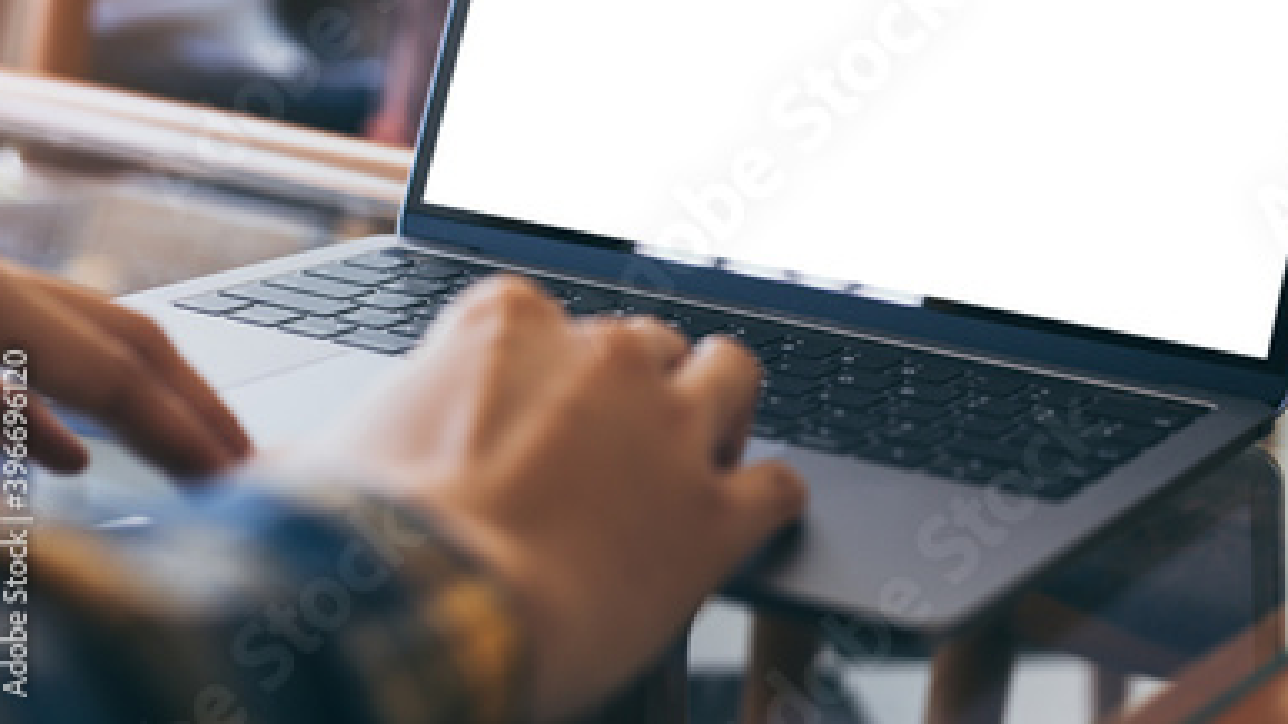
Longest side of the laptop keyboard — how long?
Lengthwise, the laptop keyboard comes in at around 0.242 metres.
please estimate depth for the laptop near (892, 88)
The picture puts the laptop near (892, 88) at a depth of 0.760 metres.
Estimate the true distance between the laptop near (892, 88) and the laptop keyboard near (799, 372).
As the crow flies, the laptop near (892, 88) to the laptop keyboard near (799, 372) is 0.097 metres.
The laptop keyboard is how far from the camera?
Relative to the camera, the laptop keyboard sits at a depth of 0.700 metres.
